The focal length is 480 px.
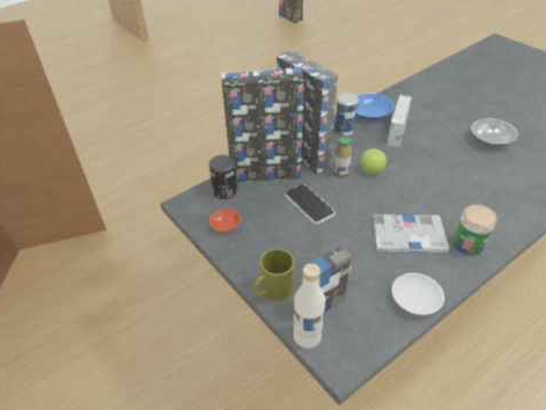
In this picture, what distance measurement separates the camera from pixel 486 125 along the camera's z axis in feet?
5.095

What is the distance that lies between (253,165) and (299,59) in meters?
0.310

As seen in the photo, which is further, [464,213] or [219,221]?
[219,221]

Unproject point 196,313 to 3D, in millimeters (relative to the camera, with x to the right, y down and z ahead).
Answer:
(-320, 449, 1944)

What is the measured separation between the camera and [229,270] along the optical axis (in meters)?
1.174

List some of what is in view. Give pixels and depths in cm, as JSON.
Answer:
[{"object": "bottle", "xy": [342, 158], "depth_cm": 136.5}, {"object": "box", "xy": [399, 121], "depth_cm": 146.6}, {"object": "book", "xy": [410, 233], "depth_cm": 123.9}, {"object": "bowl", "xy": [418, 293], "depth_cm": 111.3}]

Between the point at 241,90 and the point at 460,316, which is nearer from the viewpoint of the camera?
the point at 241,90

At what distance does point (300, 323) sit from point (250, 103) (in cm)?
57.9

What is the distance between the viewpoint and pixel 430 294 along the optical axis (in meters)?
1.108

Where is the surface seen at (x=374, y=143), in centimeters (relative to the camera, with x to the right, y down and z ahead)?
(31.9, -19.5, 153.6)

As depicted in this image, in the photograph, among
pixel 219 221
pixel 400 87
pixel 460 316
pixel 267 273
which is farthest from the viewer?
pixel 460 316

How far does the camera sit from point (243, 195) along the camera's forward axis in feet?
4.499

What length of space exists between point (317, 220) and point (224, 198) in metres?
0.272

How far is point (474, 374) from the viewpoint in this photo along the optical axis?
174.7 centimetres

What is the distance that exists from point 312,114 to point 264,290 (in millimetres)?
510

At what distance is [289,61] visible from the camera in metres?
1.294

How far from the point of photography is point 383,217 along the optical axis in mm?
1282

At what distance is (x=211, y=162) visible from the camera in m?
1.306
